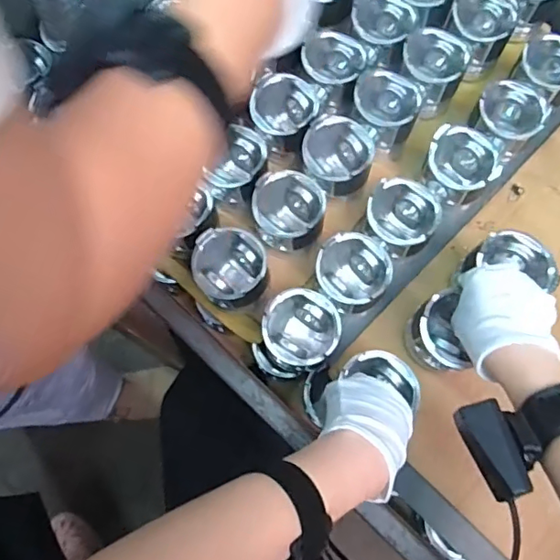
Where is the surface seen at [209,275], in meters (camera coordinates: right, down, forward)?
(-0.080, -0.005, 0.603)

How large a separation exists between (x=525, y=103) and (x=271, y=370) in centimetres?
45.6

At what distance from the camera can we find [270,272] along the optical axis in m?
0.651

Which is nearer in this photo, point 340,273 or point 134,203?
point 134,203

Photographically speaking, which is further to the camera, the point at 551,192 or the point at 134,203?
the point at 551,192

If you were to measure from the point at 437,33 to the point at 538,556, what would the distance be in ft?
2.025

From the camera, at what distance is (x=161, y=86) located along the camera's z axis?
0.746ft

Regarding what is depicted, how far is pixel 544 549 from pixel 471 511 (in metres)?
0.076

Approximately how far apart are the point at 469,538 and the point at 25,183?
1.847ft

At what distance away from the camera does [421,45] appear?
0.695 metres

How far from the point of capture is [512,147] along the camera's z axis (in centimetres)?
66.4

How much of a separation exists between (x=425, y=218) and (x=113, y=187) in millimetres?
489

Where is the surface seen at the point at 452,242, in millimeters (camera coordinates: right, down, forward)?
(214, -47, 660)

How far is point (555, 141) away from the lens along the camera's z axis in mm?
693

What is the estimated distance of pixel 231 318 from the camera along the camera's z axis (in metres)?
0.642

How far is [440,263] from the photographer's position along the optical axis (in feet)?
2.148

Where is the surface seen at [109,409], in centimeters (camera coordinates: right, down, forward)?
(-32.1, 24.4, 100.2)

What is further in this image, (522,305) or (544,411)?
(522,305)

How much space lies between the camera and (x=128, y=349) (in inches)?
41.07

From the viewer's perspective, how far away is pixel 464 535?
55.7 centimetres

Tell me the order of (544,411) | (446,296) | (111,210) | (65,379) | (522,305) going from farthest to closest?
(65,379) → (446,296) → (522,305) → (544,411) → (111,210)

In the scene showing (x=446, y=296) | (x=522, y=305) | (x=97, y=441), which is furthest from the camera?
(x=97, y=441)

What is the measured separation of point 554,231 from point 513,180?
0.081 meters
